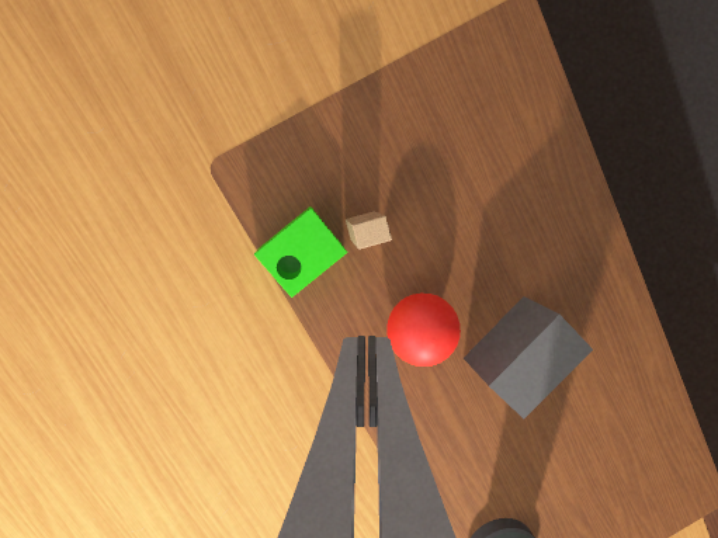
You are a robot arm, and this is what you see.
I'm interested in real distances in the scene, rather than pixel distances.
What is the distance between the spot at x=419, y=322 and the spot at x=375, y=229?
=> 0.10 meters.
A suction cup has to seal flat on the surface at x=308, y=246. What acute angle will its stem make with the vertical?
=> 0°.
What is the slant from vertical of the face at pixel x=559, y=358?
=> 90°.
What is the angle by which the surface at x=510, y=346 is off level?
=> 90°.
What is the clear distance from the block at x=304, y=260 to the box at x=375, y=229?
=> 0.01 meters.
